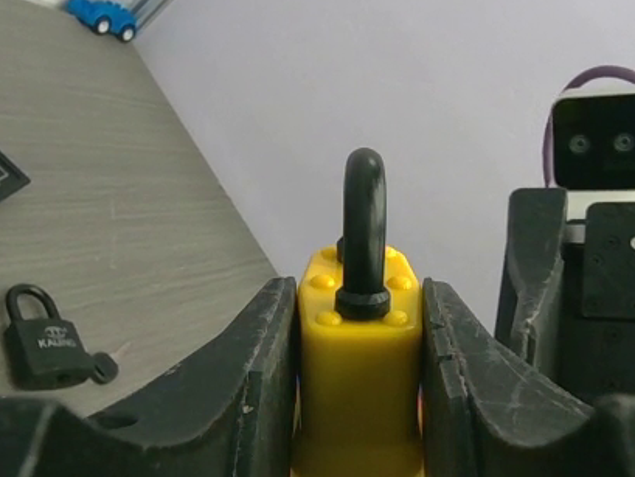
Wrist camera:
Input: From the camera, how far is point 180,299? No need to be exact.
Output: Roughly 71 cm.
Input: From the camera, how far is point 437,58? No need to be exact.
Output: Roughly 84 cm.
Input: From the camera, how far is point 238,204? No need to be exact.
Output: Roughly 95 cm.
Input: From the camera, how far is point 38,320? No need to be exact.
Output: Roughly 53 cm.
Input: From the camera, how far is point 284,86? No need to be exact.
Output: Roughly 93 cm.
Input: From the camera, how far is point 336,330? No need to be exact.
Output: Roughly 12 cm.
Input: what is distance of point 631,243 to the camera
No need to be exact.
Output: 25 cm from the camera.
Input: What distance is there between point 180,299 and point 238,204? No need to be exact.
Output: Just about 26 cm.
